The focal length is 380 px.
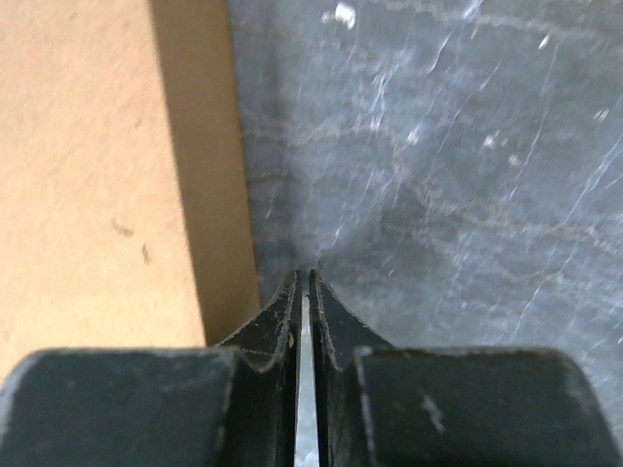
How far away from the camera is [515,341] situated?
5.90 inches

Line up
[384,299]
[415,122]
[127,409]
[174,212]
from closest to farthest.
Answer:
[127,409]
[174,212]
[415,122]
[384,299]

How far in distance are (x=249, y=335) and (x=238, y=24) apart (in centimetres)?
10.4

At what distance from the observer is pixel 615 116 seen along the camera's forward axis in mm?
121

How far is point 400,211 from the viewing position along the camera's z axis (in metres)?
0.14

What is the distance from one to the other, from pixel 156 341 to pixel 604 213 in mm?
154

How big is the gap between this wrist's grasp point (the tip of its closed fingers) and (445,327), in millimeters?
60

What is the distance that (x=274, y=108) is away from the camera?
0.14 m

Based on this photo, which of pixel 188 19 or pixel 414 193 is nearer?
pixel 188 19

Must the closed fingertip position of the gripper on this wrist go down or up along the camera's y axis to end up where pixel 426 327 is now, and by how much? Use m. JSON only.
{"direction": "down", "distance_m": 0.019}

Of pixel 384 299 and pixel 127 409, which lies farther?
pixel 384 299

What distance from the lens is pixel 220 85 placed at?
0.405 feet

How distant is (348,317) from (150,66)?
8.0cm

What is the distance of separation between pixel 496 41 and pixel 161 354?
5.25 inches

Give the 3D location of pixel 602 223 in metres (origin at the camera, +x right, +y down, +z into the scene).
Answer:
(0.102, -0.004, 0.132)

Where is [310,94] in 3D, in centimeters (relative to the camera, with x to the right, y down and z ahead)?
(0.0, -4.9, 13.2)

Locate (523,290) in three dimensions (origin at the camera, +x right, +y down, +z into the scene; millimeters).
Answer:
(81, 21, 143)

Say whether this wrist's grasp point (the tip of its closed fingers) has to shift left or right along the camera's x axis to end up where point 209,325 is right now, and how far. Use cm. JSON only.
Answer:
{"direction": "left", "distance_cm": 2.8}

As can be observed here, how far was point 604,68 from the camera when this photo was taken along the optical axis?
0.12 meters

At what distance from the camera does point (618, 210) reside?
5.11 inches

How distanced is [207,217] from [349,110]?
0.06 meters

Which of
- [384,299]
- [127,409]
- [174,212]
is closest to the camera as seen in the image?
[127,409]

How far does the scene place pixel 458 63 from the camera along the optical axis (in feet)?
0.40

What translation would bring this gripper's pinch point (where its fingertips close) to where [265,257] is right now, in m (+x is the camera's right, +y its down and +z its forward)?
(-0.016, -0.009, 0.004)

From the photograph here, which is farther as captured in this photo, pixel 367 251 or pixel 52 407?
pixel 367 251

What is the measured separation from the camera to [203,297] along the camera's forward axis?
0.11m

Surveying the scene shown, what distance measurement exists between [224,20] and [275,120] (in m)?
0.04
